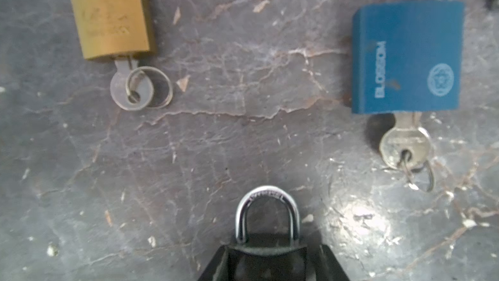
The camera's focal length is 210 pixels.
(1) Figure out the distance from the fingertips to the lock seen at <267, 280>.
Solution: approx. 0.012 metres
